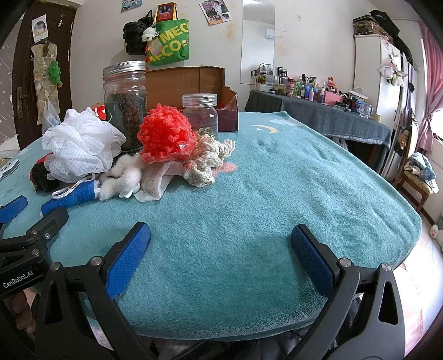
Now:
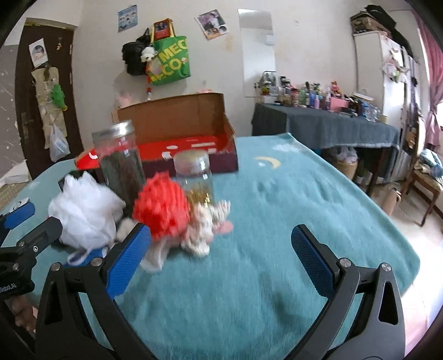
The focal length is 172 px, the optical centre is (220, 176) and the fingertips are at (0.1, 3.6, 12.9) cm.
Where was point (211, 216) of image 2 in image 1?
[218, 146]
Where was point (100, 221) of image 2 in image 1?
[98, 146]
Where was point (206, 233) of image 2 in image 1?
[213, 159]
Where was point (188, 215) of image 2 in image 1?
[194, 141]
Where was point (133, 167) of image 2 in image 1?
[139, 106]
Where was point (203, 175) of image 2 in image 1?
[209, 112]
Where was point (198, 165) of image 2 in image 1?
[205, 101]
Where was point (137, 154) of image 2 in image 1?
[144, 94]
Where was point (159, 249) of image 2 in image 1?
[160, 176]
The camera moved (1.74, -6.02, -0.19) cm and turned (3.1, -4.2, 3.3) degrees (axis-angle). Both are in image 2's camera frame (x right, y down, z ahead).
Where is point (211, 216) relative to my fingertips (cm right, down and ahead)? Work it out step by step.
Same point in image 1: (218, 146)
Lens distortion: small
Corrected for the turn = (218, 146) rotated by (-3.1, 4.2, -3.3) degrees = (229, 155)
Parallax in y = 155 − 216 = -61 px
Pixels from centre = 155 − 176 = -21 px
Depth = (focal length × move down − pixels from centre × move ahead) ÷ parallax = (172 × (-6.02) − (-21) × (-0.19)) ÷ (-61) = (-1035.44 − 3.99) ÷ (-61) = -1039.43 ÷ (-61) = 17.0 cm
Right of the camera = (x − centre x) × depth ÷ focal length = (211 − 220) × 17.0 ÷ 172 = -0.9 cm
Down from the camera = (y − centre y) × depth ÷ focal length = (216 − 176) × 17.0 ÷ 172 = 4.0 cm
From the fingertips = (right, down, depth) − fingertips = (-0.9, 4.0, 17.0) − (0.1, 3.6, 12.9) = (-1.0, 0.4, 4.1) cm
Between the fingers? no
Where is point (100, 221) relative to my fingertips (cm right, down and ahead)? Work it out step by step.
Same point in image 1: (98, 146)
Lens distortion: too large to triangulate
Depth ≈ 13.9 cm
Right of the camera ≈ -12.2 cm
Down from the camera ≈ 4.5 cm
From the fingertips = (right, down, depth) − fingertips = (-12.2, 4.5, 13.9) − (0.1, 3.6, 12.9) = (-12.3, 0.9, 1.0) cm
Between the fingers? no
